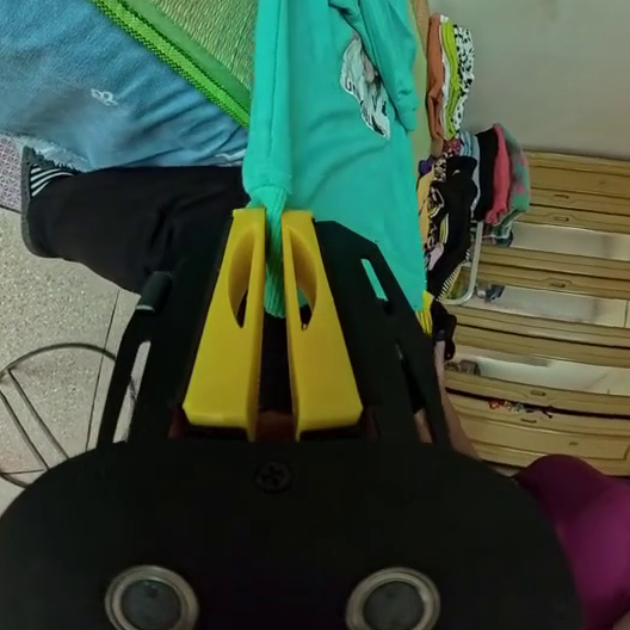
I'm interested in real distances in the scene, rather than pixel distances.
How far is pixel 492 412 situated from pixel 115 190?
2.186 meters

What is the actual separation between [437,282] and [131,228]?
1033 millimetres

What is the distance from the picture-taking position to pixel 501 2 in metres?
0.823

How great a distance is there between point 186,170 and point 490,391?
82.91 inches

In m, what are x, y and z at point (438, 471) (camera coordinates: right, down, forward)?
(0.023, 0.030, 0.058)

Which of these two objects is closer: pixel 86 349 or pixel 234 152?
pixel 234 152

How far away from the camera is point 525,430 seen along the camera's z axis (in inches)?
71.24

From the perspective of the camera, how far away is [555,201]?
1.770 meters

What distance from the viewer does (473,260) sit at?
1854 mm

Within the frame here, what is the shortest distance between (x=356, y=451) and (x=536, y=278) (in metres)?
2.268

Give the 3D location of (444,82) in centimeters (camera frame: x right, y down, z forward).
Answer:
(49.9, -78.8, 95.9)

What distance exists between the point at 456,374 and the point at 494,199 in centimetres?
106.5

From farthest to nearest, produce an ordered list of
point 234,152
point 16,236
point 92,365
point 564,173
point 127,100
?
point 564,173, point 92,365, point 16,236, point 234,152, point 127,100

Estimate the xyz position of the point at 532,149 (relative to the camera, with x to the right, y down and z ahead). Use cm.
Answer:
(154.3, -100.6, 185.0)

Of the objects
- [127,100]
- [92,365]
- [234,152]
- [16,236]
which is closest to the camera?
[127,100]

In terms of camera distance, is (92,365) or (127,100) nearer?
(127,100)

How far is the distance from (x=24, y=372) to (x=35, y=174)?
49.9 centimetres

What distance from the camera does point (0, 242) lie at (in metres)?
0.509

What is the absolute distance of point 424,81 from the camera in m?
0.938

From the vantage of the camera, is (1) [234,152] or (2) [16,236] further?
(2) [16,236]

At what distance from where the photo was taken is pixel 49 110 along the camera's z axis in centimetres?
20.4

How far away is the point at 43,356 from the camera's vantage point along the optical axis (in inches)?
27.09

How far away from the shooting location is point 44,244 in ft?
1.609
